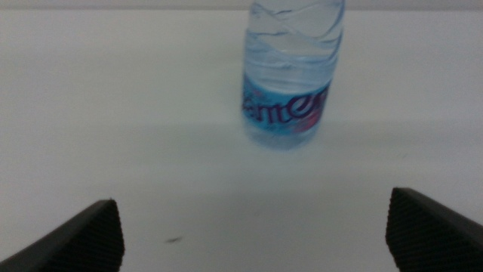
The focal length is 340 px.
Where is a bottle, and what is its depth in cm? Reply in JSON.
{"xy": [274, 86], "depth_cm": 22.5}
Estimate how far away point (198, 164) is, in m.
0.268
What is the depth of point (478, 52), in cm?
39.9
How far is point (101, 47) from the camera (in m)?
0.379
